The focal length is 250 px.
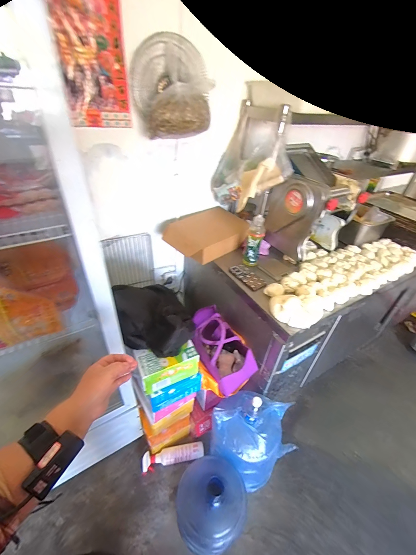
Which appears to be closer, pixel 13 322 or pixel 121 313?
pixel 13 322

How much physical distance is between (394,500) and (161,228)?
1.736 metres

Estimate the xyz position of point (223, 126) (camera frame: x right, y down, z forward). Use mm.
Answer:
(75, -733, 1199)

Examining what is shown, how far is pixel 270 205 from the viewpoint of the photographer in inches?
47.34

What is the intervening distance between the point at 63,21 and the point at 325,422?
204.4cm

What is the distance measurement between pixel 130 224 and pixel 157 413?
33.29 inches

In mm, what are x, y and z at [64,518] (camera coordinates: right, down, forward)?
(-587, 989, 1011)

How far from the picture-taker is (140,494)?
1077 millimetres

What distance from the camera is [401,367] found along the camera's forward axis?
5.820ft

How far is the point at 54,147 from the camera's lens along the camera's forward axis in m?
0.438

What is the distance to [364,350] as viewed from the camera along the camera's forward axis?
1616mm

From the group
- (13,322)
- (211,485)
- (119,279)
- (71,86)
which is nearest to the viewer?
(13,322)

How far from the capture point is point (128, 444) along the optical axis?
1.170 m

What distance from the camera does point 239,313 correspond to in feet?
3.619

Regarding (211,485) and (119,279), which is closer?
(211,485)

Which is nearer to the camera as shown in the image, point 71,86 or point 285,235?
point 71,86

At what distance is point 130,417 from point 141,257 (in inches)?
29.67

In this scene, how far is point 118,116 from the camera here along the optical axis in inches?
37.48

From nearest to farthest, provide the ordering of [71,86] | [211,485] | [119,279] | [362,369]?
1. [211,485]
2. [71,86]
3. [119,279]
4. [362,369]

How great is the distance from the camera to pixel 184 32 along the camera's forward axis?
3.278ft

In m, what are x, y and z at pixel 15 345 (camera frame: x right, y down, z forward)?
(-0.518, 0.183, 0.662)

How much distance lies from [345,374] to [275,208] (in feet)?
3.751

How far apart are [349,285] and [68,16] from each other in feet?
4.340
